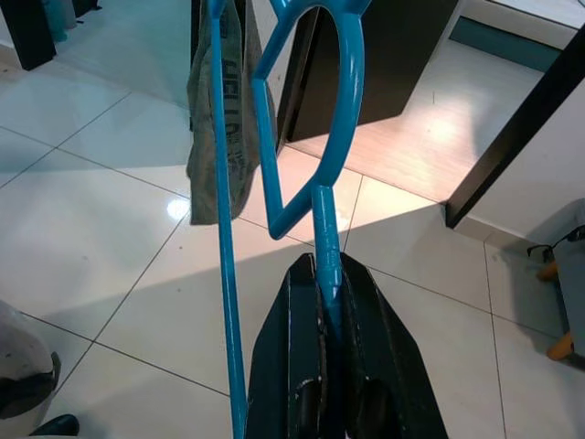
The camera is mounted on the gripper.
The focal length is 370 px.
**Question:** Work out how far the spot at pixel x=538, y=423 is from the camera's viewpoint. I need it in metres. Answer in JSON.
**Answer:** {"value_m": 0.945}

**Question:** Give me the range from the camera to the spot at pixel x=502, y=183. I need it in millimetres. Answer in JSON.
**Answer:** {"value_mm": 1197}

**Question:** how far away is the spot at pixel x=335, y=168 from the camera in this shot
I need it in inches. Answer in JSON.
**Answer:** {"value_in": 3.8}

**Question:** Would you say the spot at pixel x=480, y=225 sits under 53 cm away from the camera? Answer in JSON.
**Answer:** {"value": false}

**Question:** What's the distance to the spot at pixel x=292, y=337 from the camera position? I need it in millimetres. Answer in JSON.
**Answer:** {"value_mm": 70}

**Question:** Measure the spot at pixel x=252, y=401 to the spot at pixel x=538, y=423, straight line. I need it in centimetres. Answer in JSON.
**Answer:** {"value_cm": 120.1}

